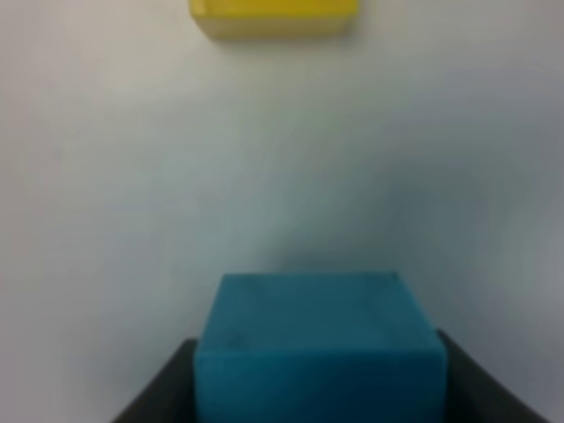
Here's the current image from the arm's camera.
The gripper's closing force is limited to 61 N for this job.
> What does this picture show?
A blue block sits close to the camera between dark gripper fingers, with a yellow block partly in view at the top on a pale surface.
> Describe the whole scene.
The camera looks at a plain, pale grey surface with a soft shadow across it. A teal-blue block is at the bottom between two dark fingers, and a yellow block is cut off by the top edge. The image is rather blurry and nothing else stands out on the surface.
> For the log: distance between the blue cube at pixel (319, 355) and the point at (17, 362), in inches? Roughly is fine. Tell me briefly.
roughly 5 inches
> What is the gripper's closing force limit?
The closing force limit is 61 N.
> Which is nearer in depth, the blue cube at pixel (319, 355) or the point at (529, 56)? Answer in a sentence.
I'd say the blue cube at pixel (319, 355).
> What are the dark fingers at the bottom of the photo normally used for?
Gripping and holding objects.
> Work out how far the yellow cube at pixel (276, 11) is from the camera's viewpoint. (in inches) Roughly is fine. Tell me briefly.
Depth: 6 inches.
